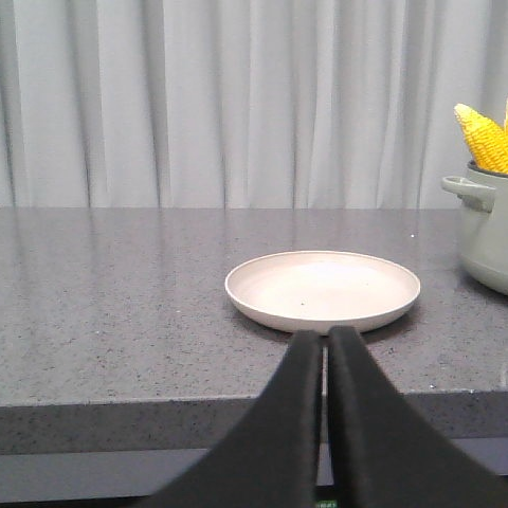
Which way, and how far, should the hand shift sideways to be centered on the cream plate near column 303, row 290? 17 millimetres to the left.
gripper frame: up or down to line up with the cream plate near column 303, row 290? Down.
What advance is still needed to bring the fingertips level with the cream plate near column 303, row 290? ~385 millimetres.
